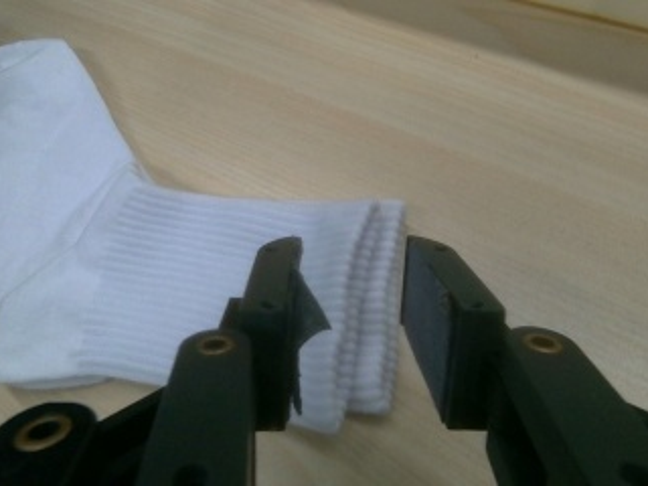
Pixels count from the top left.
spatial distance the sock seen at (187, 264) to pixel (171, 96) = 0.09 m
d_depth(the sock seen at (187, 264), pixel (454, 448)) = 0.03 m
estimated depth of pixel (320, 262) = 0.14 m
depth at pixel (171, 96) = 0.21 m
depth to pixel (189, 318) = 0.15 m
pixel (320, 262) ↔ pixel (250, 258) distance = 0.03 m
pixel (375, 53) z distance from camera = 0.19 m
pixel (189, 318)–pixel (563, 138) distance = 0.15 m
